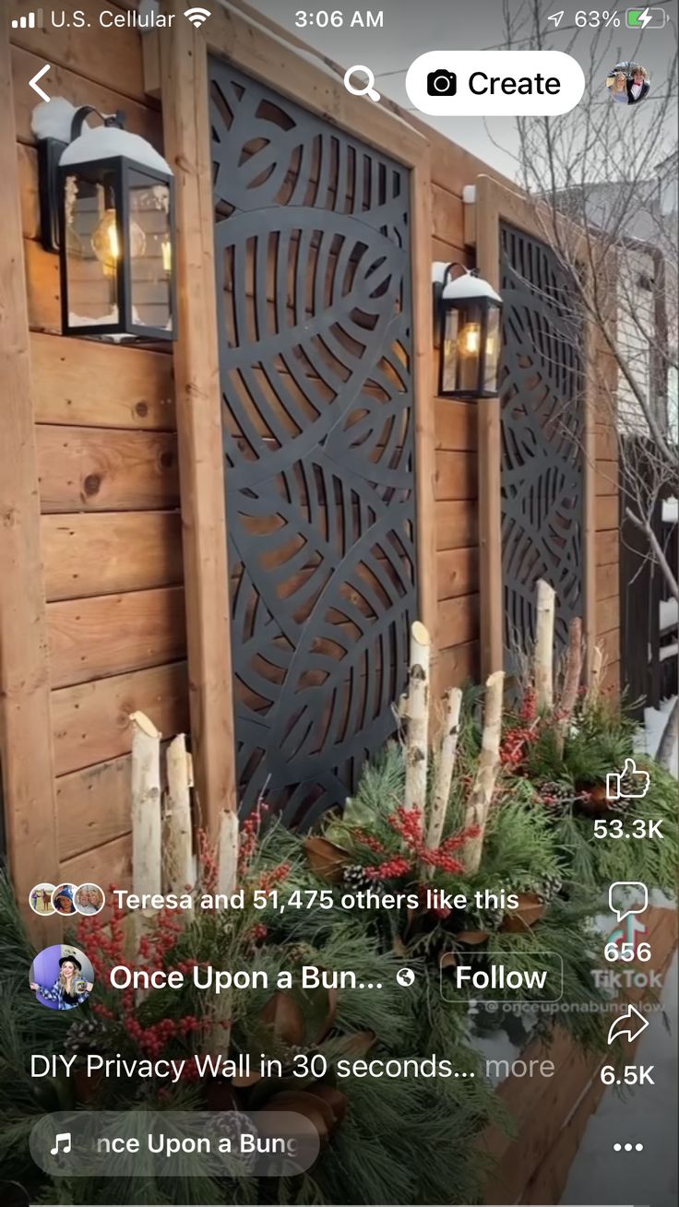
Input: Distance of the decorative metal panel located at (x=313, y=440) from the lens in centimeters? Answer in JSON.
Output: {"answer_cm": 270}
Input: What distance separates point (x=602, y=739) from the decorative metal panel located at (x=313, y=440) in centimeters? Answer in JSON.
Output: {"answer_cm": 78}
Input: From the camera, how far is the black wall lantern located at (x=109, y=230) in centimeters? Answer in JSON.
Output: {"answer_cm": 225}
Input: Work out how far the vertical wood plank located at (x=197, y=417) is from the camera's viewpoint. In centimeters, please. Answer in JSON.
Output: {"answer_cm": 249}
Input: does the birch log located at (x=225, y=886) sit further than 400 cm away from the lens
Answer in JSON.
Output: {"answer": false}
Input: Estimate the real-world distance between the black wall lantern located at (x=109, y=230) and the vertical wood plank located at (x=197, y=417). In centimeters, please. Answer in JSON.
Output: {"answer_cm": 37}
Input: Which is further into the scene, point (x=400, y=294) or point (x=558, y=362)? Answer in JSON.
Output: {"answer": "point (x=400, y=294)"}
